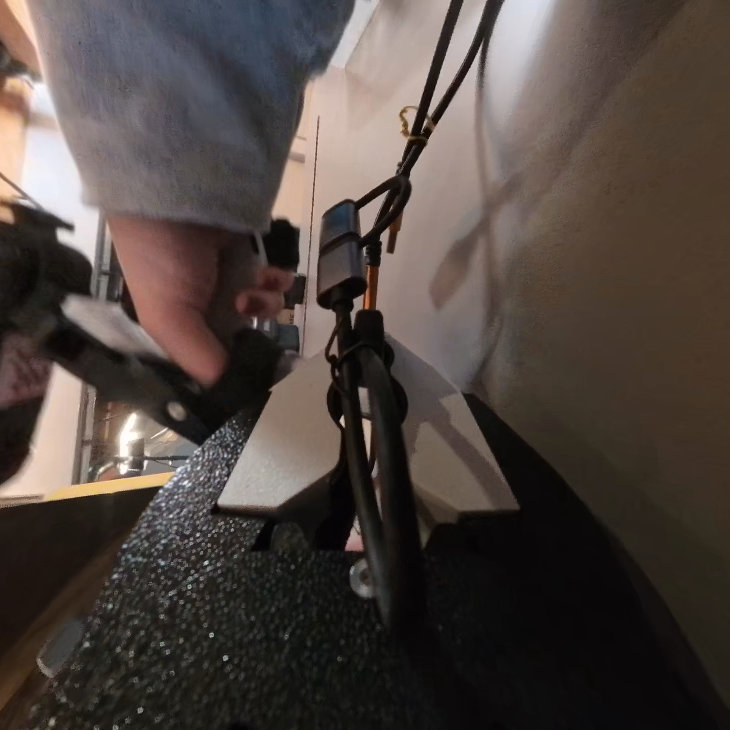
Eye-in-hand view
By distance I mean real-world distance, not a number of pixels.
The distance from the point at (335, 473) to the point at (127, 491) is 55 cm.
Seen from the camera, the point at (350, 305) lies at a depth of 10 cm.
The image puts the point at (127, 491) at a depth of 46 cm.
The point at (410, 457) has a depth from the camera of 7 cm.
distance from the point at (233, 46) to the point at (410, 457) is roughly 14 cm
